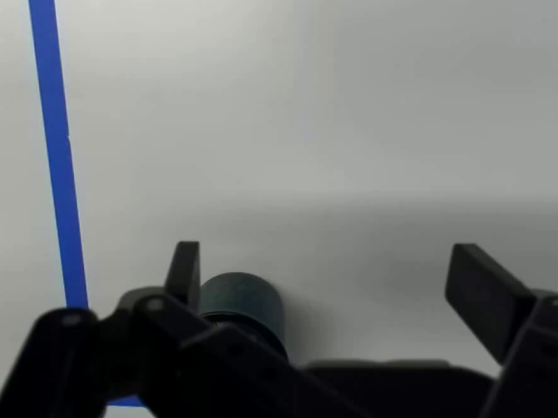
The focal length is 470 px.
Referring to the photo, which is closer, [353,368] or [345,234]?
[353,368]

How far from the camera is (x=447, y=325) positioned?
47.7 cm

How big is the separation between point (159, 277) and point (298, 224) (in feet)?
0.490

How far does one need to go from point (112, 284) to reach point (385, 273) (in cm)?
27.2

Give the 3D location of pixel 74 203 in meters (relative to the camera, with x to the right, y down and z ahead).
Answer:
(-0.200, -0.005, 0.438)

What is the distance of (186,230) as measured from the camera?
446mm

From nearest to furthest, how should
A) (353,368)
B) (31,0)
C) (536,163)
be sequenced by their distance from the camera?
(353,368), (31,0), (536,163)

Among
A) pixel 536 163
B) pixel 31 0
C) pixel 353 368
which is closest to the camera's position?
pixel 353 368

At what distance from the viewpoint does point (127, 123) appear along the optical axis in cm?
41.6

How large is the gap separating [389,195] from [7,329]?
0.420 m

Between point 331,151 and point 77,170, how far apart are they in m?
0.240

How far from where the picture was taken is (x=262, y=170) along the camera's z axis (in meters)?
0.430

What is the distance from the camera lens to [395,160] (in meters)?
0.428

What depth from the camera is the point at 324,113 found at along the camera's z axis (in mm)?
415

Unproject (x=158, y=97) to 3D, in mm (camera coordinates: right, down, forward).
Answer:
(-108, -101, 409)

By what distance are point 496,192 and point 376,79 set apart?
14.9 centimetres

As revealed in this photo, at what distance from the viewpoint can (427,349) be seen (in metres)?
0.486

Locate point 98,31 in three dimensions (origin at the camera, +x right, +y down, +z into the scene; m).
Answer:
(-0.157, -0.155, 0.393)

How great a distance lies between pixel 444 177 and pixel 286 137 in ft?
0.476

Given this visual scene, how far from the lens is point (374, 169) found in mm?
430

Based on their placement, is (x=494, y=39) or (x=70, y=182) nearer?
(x=494, y=39)

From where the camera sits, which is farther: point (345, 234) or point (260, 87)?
point (345, 234)

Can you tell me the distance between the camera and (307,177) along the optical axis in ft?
1.417
